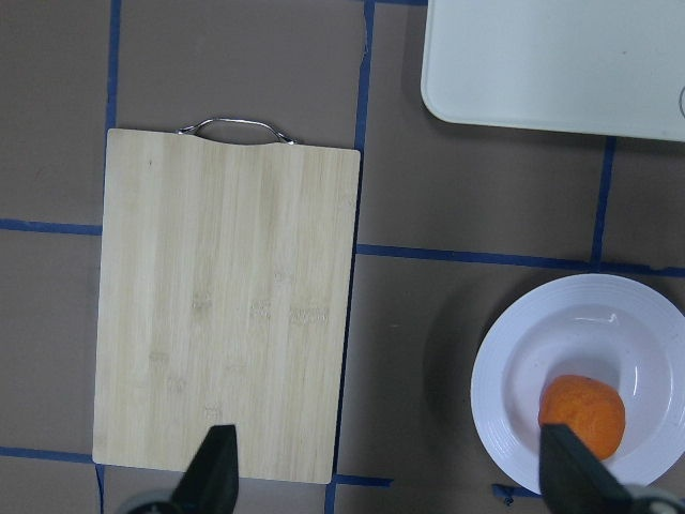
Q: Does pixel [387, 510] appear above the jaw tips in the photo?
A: no
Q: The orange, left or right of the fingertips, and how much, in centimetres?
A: right: 19.7
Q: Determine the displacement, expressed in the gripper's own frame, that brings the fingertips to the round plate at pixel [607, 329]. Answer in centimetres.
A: right: 24.4, then down: 4.6, then forward: 32.1
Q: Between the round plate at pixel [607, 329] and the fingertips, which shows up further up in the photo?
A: the round plate at pixel [607, 329]
